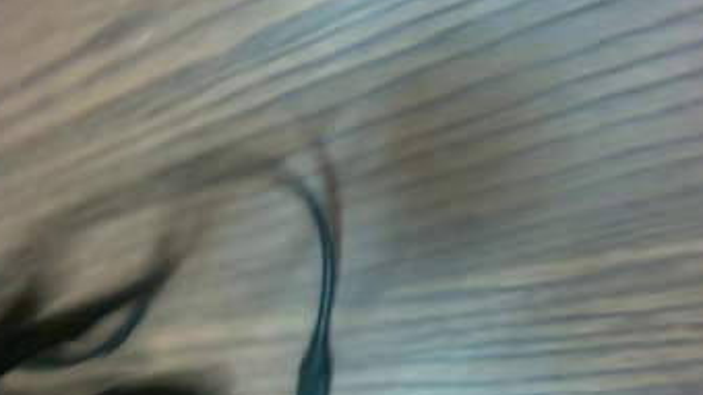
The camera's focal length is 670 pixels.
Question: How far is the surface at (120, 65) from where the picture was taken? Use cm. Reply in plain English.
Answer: It's 24.7 cm away.

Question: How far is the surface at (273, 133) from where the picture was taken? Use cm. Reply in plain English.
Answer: It's 24.3 cm away.

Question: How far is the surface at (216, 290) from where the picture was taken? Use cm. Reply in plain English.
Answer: It's 25.9 cm away.

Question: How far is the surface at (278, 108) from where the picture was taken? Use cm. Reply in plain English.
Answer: It's 24.2 cm away.

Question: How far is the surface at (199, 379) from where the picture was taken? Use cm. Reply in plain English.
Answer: It's 26.7 cm away.

